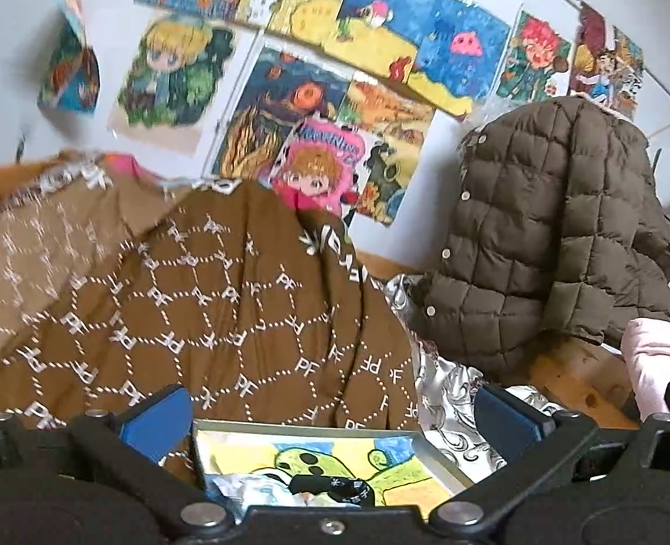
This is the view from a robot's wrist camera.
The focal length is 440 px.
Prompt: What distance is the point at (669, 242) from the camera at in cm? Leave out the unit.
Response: 86.0

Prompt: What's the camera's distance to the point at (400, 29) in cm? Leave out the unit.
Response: 112.2

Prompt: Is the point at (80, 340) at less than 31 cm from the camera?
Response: nope

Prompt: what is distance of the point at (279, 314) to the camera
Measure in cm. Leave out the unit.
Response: 69.1

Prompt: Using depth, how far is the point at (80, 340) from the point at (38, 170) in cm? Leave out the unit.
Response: 58.8

